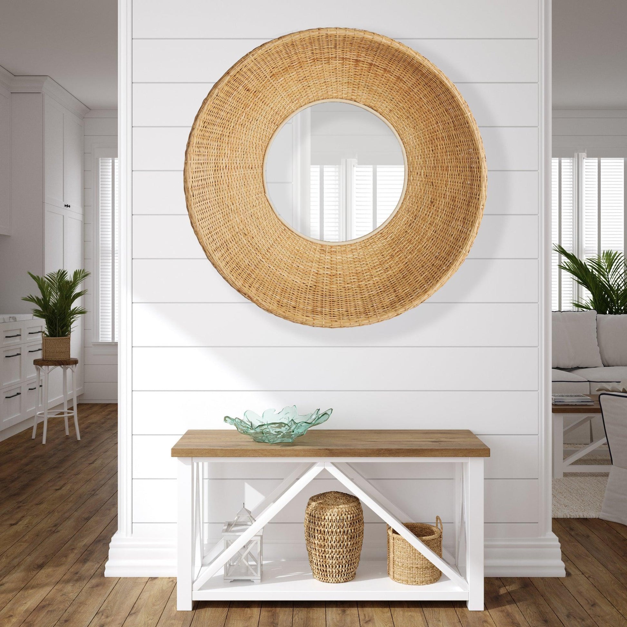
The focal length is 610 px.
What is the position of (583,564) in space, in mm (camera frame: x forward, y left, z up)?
(2400, -1063, -989)

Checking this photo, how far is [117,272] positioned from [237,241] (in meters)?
4.33

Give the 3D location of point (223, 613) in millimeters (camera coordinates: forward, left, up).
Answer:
(2029, 300, -1000)

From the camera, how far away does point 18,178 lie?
17.7 feet

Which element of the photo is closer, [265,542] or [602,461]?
[265,542]

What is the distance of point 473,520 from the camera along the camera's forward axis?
6.77 ft

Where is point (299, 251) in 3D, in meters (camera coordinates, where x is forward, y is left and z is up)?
(2.28, 0.05, 0.23)

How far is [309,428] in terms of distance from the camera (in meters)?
2.16

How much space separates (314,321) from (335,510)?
676 millimetres

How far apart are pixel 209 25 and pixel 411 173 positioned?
93 centimetres

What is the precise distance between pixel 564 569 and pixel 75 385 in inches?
140

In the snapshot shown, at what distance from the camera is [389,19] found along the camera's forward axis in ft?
7.44

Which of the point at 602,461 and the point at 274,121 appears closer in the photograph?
the point at 274,121

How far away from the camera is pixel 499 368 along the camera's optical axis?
232 cm

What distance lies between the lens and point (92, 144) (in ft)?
20.2

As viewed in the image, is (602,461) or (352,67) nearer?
(352,67)

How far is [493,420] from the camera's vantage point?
91.6 inches

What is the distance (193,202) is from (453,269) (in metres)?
0.99

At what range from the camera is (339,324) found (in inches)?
89.2

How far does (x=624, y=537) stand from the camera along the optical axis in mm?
2693

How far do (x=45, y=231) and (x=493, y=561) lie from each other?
464 cm
